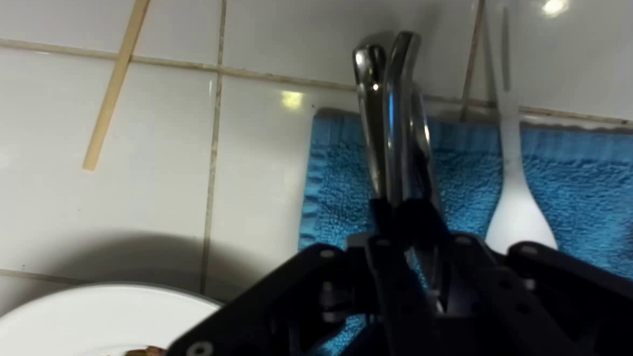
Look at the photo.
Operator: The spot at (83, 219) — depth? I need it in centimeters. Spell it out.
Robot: Twenty centimetres
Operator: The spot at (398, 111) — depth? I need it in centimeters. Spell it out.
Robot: Sixteen centimetres
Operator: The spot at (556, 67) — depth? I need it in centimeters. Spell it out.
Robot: Seventeen centimetres
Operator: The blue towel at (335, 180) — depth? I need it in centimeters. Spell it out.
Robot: Eighteen centimetres
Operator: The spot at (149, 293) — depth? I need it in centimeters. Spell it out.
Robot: Seventeen centimetres
